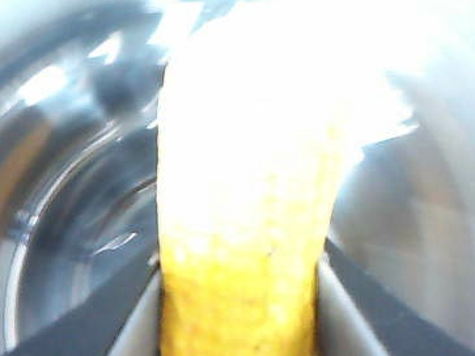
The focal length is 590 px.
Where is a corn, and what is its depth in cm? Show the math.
Position in the image: (250, 159)
Endpoints: (159, 242), (320, 246)
Size in the image = sqrt((320 - 159)**2 + (246 - 242)**2) = 161 px
Actual size ~ 3.1 cm
Distance from the camera = focal length * actual size / size in the image = 590 * 3.1 / 161 = 11.4 cm
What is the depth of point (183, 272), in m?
0.111
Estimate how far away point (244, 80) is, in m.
0.105
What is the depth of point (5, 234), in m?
0.289
